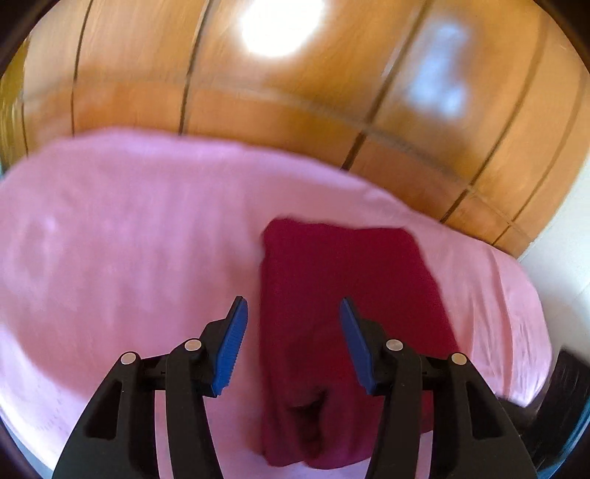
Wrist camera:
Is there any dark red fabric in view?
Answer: Yes, there's a dark red piece of fabric near the middle.
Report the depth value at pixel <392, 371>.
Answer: About 67 mm
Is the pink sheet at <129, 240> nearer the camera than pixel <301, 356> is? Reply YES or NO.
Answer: NO
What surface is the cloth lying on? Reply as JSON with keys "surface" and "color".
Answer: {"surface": "fabric-covered surface, like a bed", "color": "pink"}
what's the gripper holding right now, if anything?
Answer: Nothing gripped, jaws are open
